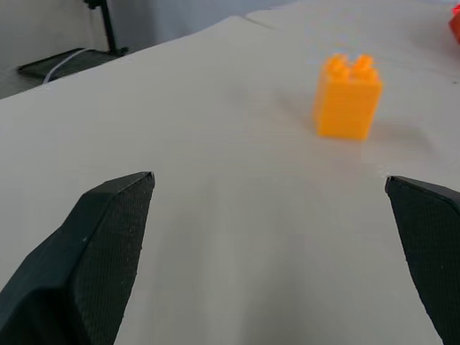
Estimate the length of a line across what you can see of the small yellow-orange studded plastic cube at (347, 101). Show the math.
True span ≈ 4.7 cm
Edges: (341, 137), (354, 63)
Span in pixels = √((354 − 341)² + (137 − 63)²) = 75 px
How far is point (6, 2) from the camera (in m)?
0.78
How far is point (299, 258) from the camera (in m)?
0.14
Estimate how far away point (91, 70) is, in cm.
26.9
